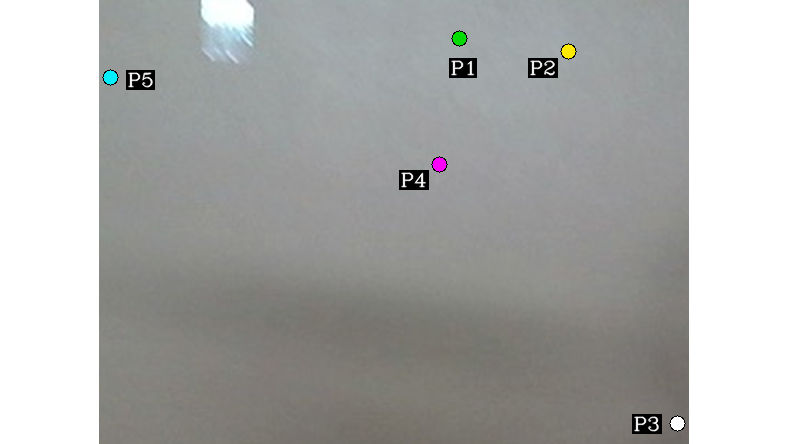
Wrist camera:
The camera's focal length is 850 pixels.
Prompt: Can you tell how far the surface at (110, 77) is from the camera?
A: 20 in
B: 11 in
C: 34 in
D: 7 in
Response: A

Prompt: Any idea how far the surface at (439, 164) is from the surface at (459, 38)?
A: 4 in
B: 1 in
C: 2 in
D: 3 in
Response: D

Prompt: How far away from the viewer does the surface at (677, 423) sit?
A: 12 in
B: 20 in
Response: B

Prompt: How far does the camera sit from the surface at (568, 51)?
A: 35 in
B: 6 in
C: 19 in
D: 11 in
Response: C

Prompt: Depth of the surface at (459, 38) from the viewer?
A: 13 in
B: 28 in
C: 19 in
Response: C

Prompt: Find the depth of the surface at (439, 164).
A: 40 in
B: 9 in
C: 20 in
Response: C

